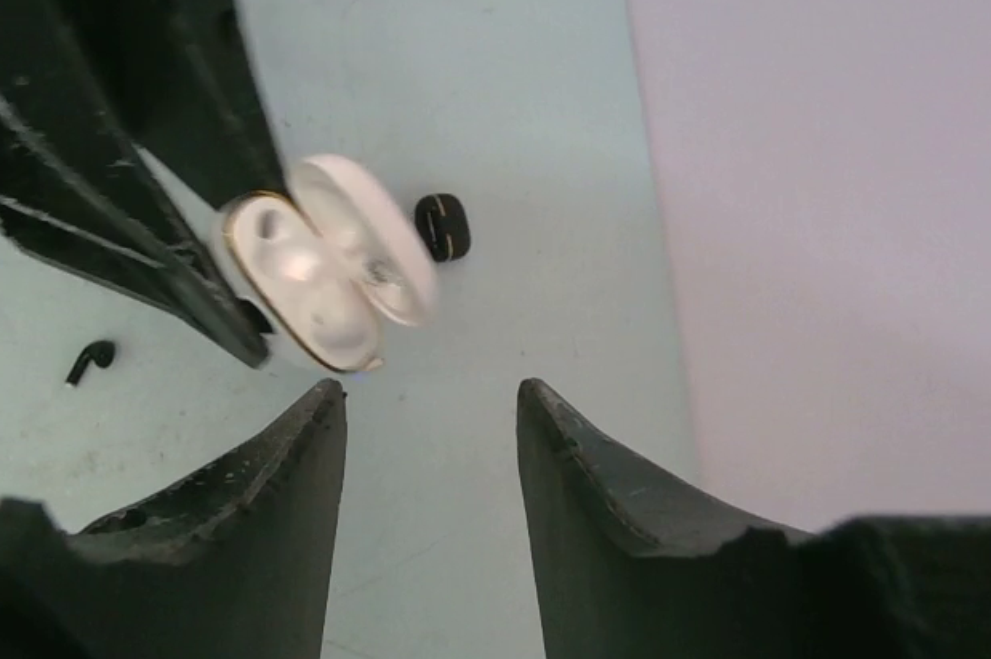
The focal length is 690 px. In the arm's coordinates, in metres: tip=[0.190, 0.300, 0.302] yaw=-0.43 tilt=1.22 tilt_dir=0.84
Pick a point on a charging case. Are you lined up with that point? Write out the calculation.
Charging case: pixel (319, 250)
Going straight down, the gripper lands at: (99, 439)
Gap right in the image ≈ -0.008 m, ignoring height (the point only appears right of the landing spot because of the viewpoint)
Gap up in the image ≈ 0.039 m
Image right, in the arm's axes = (cos(yaw), sin(yaw)) = (cos(-0.43), sin(-0.43)) = (0.909, -0.417)
Image up, in the arm's axes = (-sin(yaw), cos(yaw)) = (0.417, 0.909)
Move = gap right × image right + gap up × image up = -0.008 × (0.909, -0.417) + 0.039 × (0.417, 0.909) = (0.009, 0.039) m
Goal = tip + move = (0.190, 0.300) + (0.009, 0.039) = (0.199, 0.339) m
Length of the move = √(0.009² + 0.039²) = 0.040 m
Lined up (within 0.02 m)? 0.040 ≥ 0.02, so no
